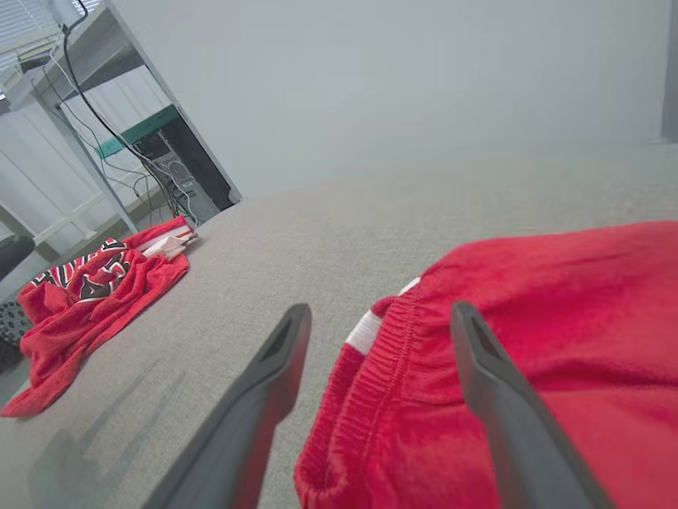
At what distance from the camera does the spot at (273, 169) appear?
92.8 centimeters
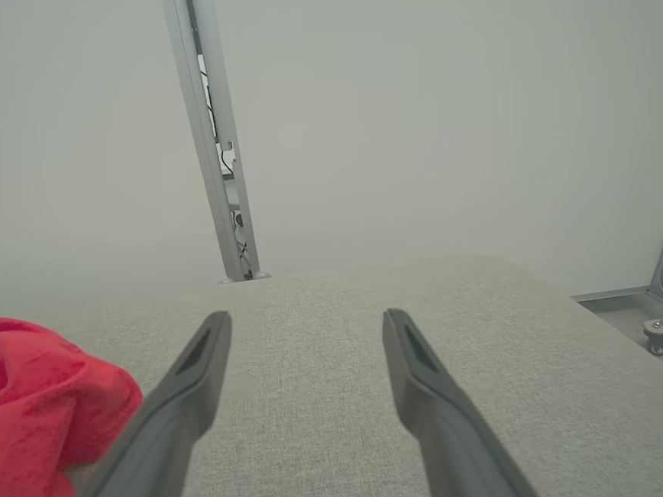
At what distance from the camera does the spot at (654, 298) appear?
94.9 centimeters
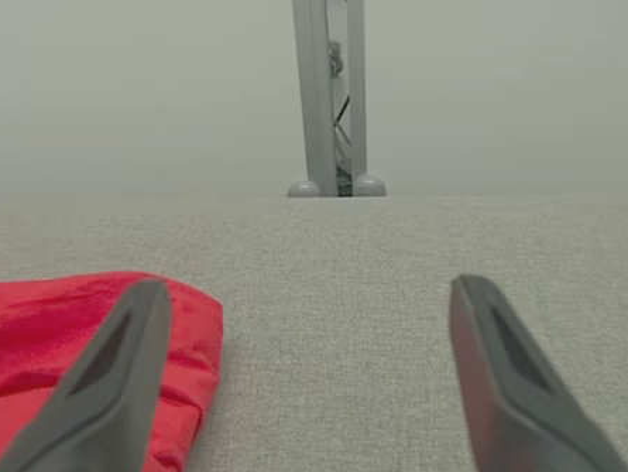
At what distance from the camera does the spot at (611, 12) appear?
70.4 centimeters
